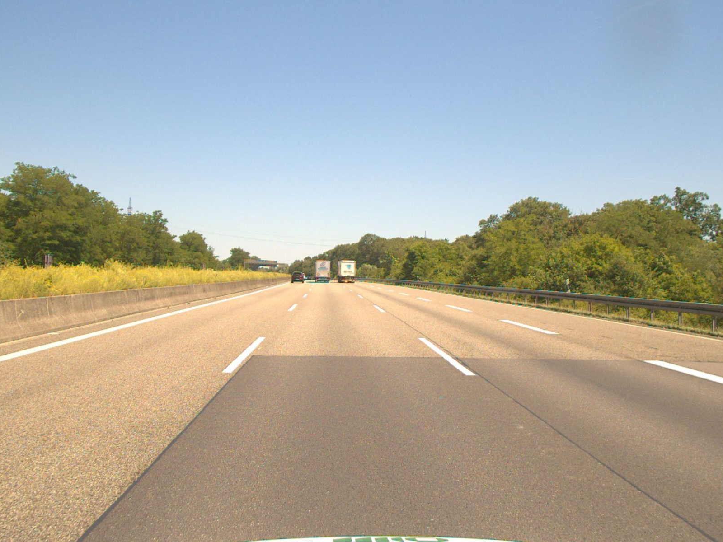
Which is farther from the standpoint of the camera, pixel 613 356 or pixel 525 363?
pixel 613 356

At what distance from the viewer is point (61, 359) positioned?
40.3 ft

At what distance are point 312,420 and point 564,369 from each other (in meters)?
5.68

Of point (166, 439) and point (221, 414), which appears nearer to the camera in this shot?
point (166, 439)

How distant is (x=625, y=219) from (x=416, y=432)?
5794 centimetres

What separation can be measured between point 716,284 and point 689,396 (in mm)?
16507

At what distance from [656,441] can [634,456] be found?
25.9 inches

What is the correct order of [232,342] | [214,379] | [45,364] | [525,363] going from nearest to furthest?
[214,379] < [45,364] < [525,363] < [232,342]

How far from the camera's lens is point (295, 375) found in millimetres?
10710

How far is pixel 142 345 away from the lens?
14722 mm

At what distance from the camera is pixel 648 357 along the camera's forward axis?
14.0 meters

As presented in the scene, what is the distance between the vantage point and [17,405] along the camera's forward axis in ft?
26.9

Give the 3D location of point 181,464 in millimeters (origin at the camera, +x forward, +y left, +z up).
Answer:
(5764, 1422, -1463)

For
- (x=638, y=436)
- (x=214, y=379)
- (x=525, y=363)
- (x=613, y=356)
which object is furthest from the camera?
(x=613, y=356)

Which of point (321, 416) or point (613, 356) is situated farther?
point (613, 356)

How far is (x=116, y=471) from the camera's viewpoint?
5515mm

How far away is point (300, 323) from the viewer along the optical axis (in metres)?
21.6

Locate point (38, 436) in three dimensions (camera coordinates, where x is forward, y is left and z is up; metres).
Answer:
(6.71, 2.98, -1.46)

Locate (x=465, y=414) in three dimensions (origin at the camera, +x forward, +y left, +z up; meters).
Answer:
(7.99, -1.14, -1.50)

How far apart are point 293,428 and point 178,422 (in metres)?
1.16

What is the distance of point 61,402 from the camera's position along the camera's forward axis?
833 cm

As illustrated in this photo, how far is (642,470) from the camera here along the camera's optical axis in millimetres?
5780

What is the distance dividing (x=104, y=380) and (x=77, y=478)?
4.90m
